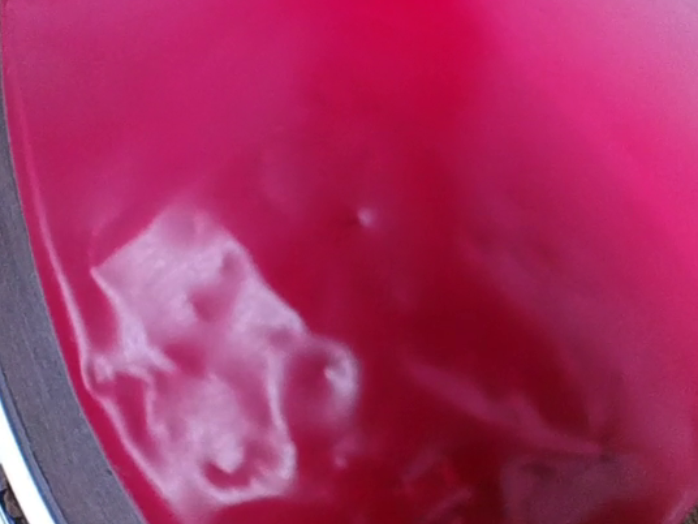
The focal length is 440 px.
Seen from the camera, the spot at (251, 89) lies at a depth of 13 centimetres.
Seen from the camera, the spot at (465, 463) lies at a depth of 9 centimetres.
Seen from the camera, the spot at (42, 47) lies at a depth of 14 centimetres.
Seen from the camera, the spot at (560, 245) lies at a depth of 12 centimetres.
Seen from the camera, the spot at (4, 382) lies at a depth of 10 centimetres.
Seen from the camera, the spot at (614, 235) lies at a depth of 12 centimetres.
